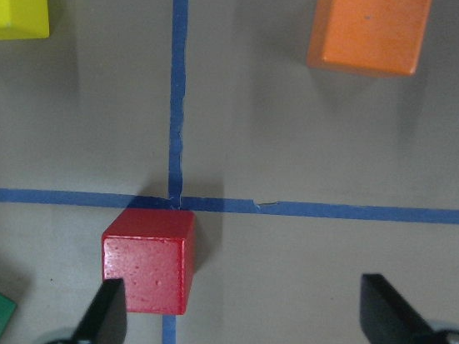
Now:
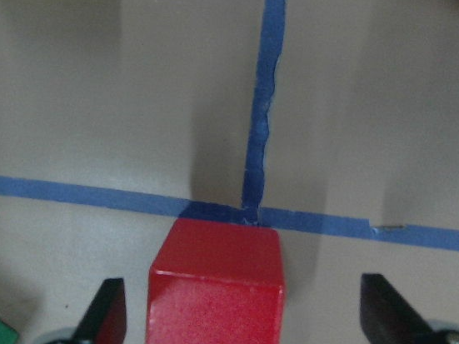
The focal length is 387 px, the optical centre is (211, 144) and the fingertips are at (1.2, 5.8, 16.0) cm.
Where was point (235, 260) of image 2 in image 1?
[158, 226]
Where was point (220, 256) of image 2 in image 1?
[149, 227]
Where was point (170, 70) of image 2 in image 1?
[113, 109]
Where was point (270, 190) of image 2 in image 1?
[186, 184]
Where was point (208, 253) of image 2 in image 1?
[141, 224]
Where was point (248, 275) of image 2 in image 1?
[164, 234]
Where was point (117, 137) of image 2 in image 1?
[80, 156]
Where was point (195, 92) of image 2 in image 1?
[131, 122]
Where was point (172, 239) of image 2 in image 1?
[118, 219]
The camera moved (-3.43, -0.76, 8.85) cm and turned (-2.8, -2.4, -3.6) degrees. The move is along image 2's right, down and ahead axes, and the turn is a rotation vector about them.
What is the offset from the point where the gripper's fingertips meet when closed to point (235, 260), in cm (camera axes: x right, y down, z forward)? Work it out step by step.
Same point in image 1: (158, 226)
Lens distortion: small
Corrected for the turn = (158, 226) rotated by (2.8, 2.4, 3.6) degrees = (170, 203)
Disparity in x = 170 - 235 = -65 px
Pixels from centre = 170 - 211 = -41 px
Depth = (focal length × move right - pixels from centre × move ahead) / disparity = (387 × (-3.43) - (-41) × 8.85) / (-65) = (-1327.41 - (-362.85)) / (-65) = -964.56 / (-65) = 14.8 cm
Right of the camera = (x - centre x) × depth / focal length = (235 - 211) × 14.8 / 387 = 0.9 cm
Down from the camera = (y - centre y) × depth / focal length = (260 - 144) × 14.8 / 387 = 4.4 cm
From the fingertips = (right, down, depth) - fingertips = (0.9, 4.4, 14.8) - (1.2, 5.8, 16.0) = (-0.3, -1.4, -1.2) cm
Would the fingertips close on that exact spot? maybe
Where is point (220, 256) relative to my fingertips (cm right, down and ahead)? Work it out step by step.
Same point in image 1: (149, 227)
Lens distortion: small
Corrected for the turn = (149, 227) rotated by (2.8, 2.4, 3.6) degrees = (162, 204)
Disparity in x = 162 - 220 = -58 px
Pixels from centre = 162 - 211 = -49 px
Depth = (focal length × move right - pixels from centre × move ahead) / disparity = (387 × (-3.43) - (-49) × 8.85) / (-58) = (-1327.41 - (-433.65)) / (-58) = -893.76 / (-58) = 15.4 cm
Right of the camera = (x - centre x) × depth / focal length = (220 - 211) × 15.4 / 387 = 0.4 cm
Down from the camera = (y - centre y) × depth / focal length = (256 - 144) × 15.4 / 387 = 4.5 cm
From the fingertips = (right, down, depth) - fingertips = (0.4, 4.5, 15.4) - (1.2, 5.8, 16.0) = (-0.8, -1.3, -0.6) cm
Would the fingertips close on that exact spot? maybe
